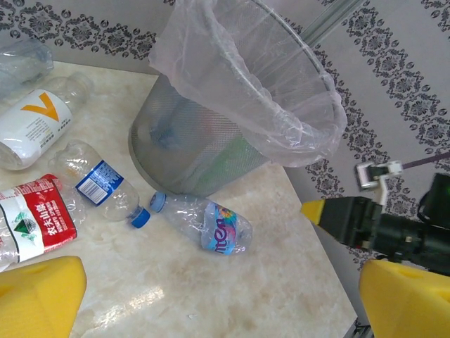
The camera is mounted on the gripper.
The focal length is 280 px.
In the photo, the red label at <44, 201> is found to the left of the gripper.
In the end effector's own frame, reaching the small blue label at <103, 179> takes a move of 16 cm left, 11 cm down and 27 cm forward.
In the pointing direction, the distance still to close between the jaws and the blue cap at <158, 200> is 31 cm.
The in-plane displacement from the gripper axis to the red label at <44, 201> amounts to 21 cm left and 10 cm down.
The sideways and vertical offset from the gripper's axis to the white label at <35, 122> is 24 cm left and 3 cm down.
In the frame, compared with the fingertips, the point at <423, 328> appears lower.
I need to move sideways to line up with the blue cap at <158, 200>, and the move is 10 cm left.
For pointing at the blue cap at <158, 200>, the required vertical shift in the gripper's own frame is down.
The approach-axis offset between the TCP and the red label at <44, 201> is 21 cm.
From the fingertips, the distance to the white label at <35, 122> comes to 36 cm.
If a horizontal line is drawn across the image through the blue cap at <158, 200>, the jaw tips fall below it.
